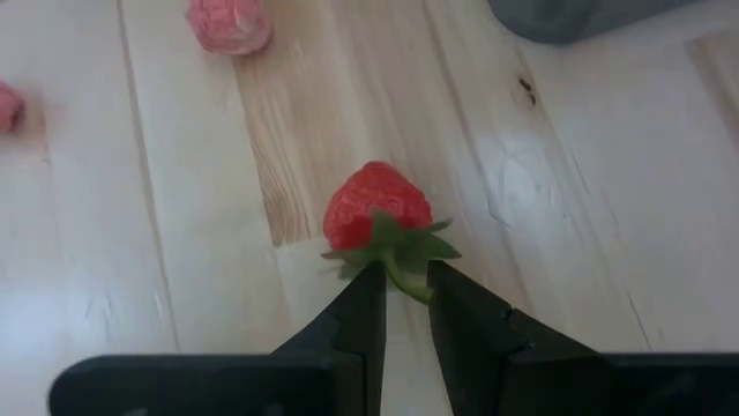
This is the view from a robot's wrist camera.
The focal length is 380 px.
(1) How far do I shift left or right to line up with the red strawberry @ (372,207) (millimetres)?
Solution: Maybe 10 millimetres to the left.
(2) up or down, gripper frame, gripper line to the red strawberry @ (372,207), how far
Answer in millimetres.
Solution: 18 millimetres up.
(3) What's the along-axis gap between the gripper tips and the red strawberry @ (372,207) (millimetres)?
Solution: 8 millimetres more.
